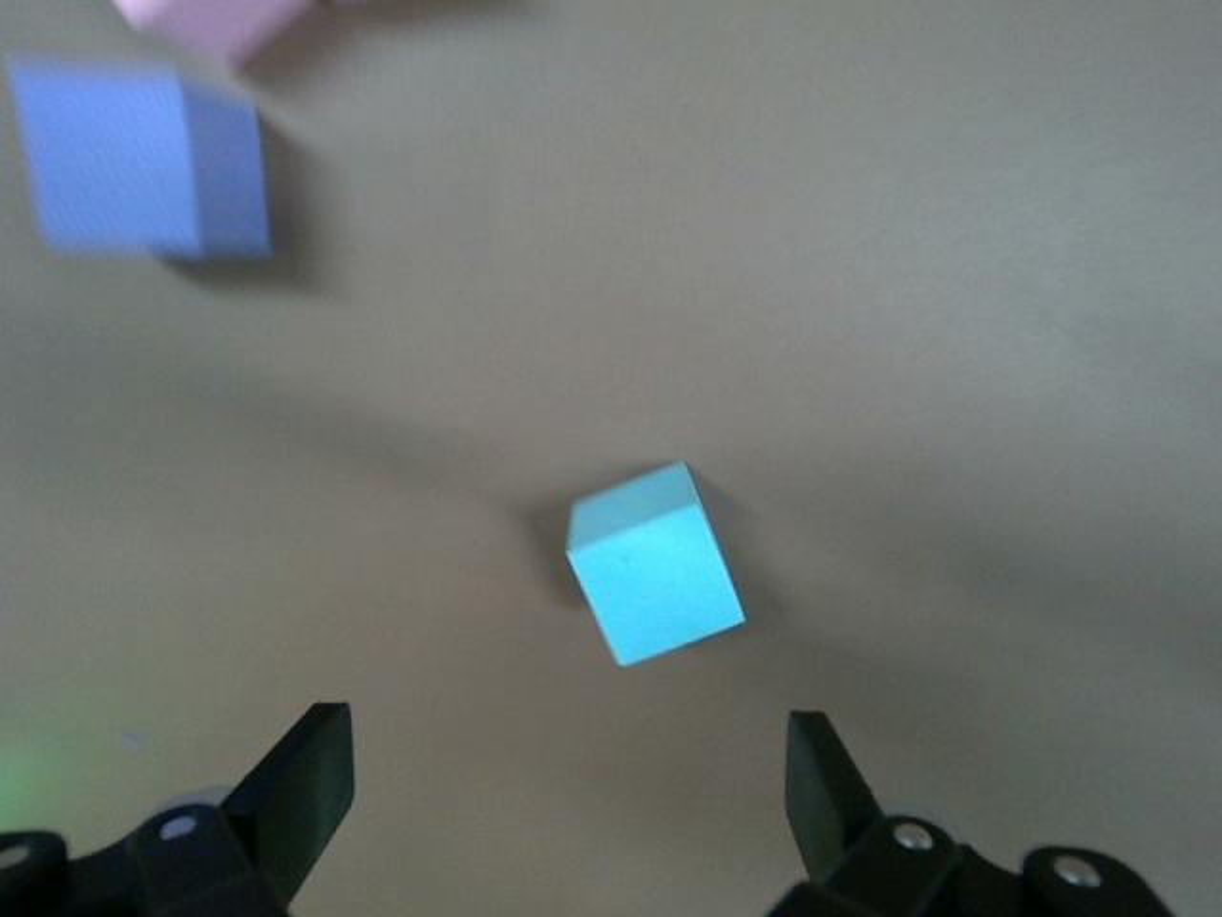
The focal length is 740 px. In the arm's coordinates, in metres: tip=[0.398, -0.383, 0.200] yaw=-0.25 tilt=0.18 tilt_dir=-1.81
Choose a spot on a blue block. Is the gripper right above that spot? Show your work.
Blue block: pixel (646, 562)
Going straight down, the gripper lands at: (594, 480)
Error right in the image ≈ 0.023 m
Error up in the image ≈ -0.021 m
Image right, in the arm's axes = (cos(yaw), sin(yaw)) = (cos(-0.25), sin(-0.25)) = (0.969, -0.247)
Image up, in the arm's axes = (-sin(yaw), cos(yaw)) = (0.247, 0.969)
Move = error right * image right + error up * image up = 0.023 * (0.969, -0.247) + (-0.021) * (0.247, 0.969) = (0.017, -0.026) m
New position = tip + move = (0.398, -0.383) + (0.017, -0.026) = (0.415, -0.409) m
Length of the move = sqrt(0.017^2 + (-0.026)^2) = 0.031 m
Lined up (within 0.02 m)? 0.031 >= 0.02, so no
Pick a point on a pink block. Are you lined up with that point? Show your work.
Pink block: pixel (226, 29)
Going straight down, the gripper lands at: (594, 480)
Error right in the image ≈ -0.138 m
Error up in the image ≈ 0.194 m
Image right, in the arm's axes = (cos(yaw), sin(yaw)) = (cos(-0.25), sin(-0.25)) = (0.969, -0.247)
Image up, in the arm's axes = (-sin(yaw), cos(yaw)) = (0.247, 0.969)
Move = error right * image right + error up * image up = -0.138 * (0.969, -0.247) + 0.194 * (0.247, 0.969) = (-0.086, 0.222) m
New position = tip + move = (0.398, -0.383) + (-0.086, 0.222) = (0.312, -0.161) m
Length of the move = sqrt((-0.086)^2 + 0.222^2) = 0.238 m
Lined up (within 0.02 m)? 0.238 >= 0.02, so no
